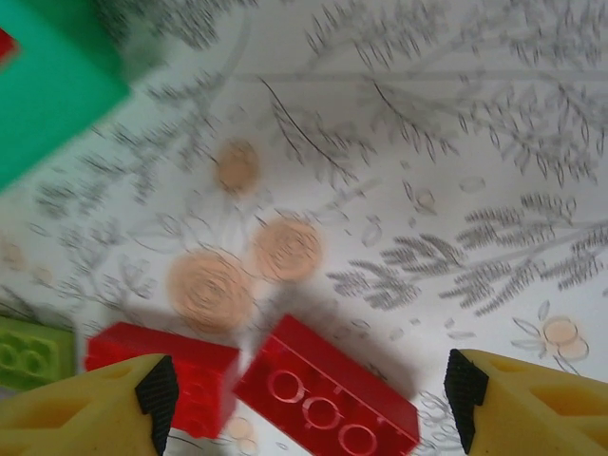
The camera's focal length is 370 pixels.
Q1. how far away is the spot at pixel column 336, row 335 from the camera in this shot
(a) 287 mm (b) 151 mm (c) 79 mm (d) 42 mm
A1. (b) 151 mm

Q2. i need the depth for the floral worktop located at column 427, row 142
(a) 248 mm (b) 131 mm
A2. (b) 131 mm

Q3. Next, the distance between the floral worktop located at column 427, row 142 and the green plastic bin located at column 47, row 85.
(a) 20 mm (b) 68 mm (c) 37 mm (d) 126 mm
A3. (d) 126 mm

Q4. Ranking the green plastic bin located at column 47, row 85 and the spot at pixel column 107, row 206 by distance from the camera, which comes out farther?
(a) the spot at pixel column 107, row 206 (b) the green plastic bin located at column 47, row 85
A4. (a) the spot at pixel column 107, row 206

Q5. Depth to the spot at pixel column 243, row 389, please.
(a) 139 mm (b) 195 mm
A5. (a) 139 mm

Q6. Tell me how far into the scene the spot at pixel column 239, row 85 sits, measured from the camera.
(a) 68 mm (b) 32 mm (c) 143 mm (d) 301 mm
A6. (c) 143 mm

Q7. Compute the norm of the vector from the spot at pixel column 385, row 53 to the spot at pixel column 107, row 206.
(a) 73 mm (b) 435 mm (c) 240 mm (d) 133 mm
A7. (d) 133 mm

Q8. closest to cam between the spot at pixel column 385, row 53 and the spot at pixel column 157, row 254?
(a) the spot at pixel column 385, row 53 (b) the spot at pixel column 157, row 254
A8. (a) the spot at pixel column 385, row 53

